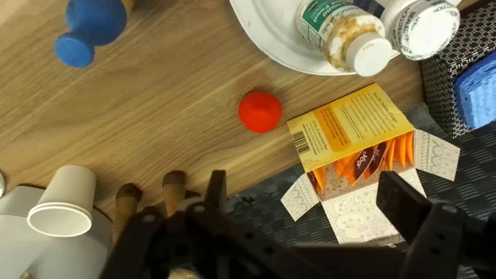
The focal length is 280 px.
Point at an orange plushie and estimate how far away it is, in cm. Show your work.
Location: (260, 111)
Endpoints: (239, 103), (280, 120)
Apparent span = √((280 − 239)² + (120 − 103)²) = 44 px
Real span ≈ 4.5 cm
Depth = focal length × real span / apparent span = 280 × 4.5 / 44 = 28.6 cm
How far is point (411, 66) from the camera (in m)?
0.316
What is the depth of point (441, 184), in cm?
44.6
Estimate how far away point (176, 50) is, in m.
0.264
